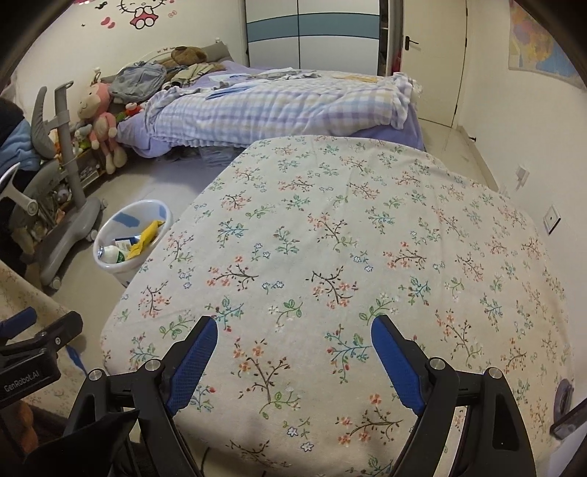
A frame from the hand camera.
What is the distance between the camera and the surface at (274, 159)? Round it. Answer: Maybe 44cm.
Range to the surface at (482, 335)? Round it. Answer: The depth is 19cm.
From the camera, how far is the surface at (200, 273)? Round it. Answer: I'd say 26cm.
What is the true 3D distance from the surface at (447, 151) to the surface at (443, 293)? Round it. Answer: I'd say 182cm.
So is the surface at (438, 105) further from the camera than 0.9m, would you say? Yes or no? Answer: yes
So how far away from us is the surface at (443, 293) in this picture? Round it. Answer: Close to 23cm.
